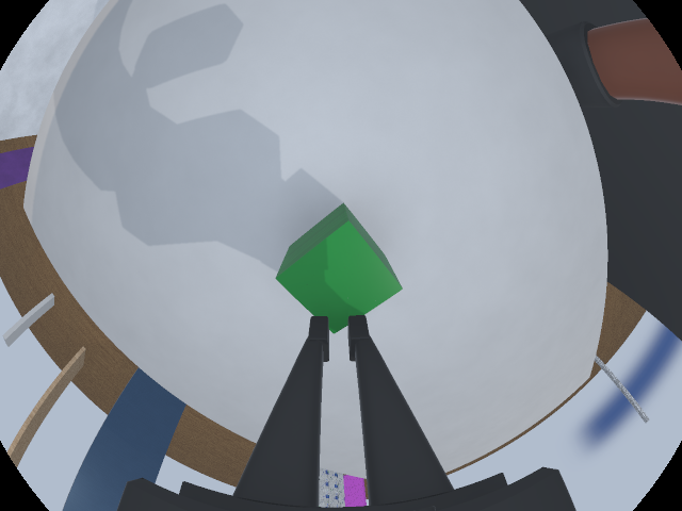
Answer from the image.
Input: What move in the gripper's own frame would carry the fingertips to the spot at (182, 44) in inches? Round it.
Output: left by 4 in / up by 7 in / forward by 2 in
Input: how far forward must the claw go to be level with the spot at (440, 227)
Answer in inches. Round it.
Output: ~2 in
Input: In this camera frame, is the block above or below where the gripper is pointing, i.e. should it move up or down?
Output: up
